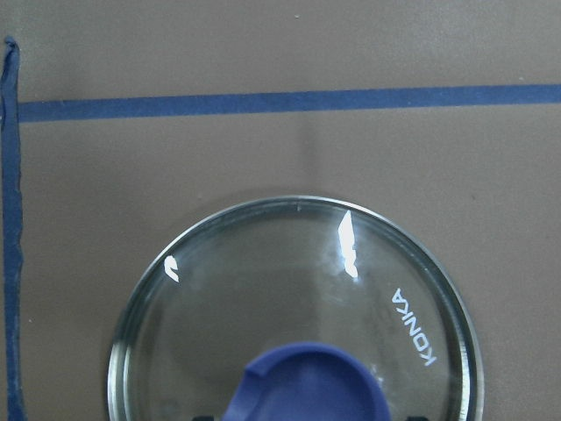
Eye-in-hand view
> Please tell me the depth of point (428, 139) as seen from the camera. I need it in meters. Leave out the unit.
0.205
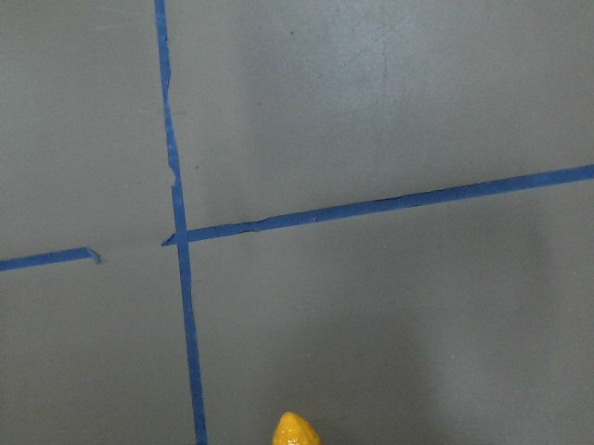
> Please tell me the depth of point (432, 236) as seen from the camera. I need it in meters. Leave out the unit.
0.323
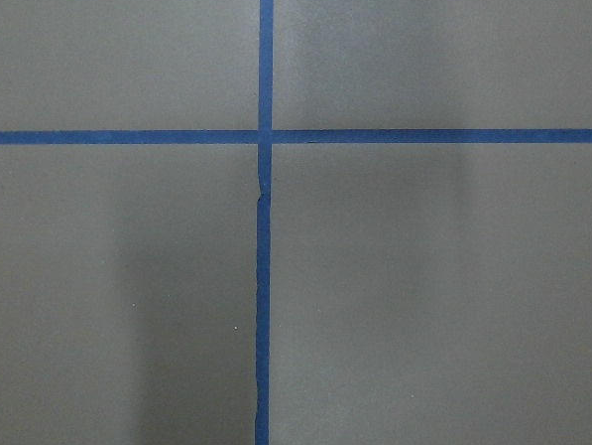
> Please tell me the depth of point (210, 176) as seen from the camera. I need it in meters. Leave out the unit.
0.340
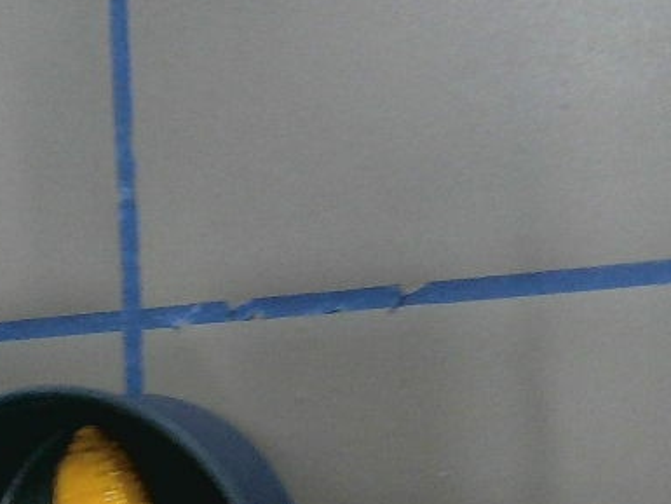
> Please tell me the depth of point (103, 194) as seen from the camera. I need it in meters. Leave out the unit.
0.392
